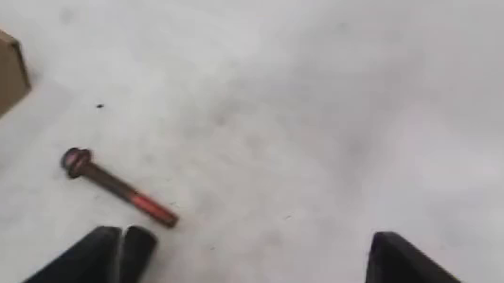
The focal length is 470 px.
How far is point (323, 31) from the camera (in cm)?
39.6
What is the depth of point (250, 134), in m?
0.31
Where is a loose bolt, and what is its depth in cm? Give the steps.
Location: (118, 188)
Edges: (63, 155), (175, 213)
Apparent size = sqrt((175 - 63)^2 + (213 - 155)^2) = 126 px
Actual size ≈ 7.3 cm
Distance from the camera = focal length * actual size / apparent size = 470 * 7.3 / 126 = 27.2 cm
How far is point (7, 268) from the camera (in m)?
0.24
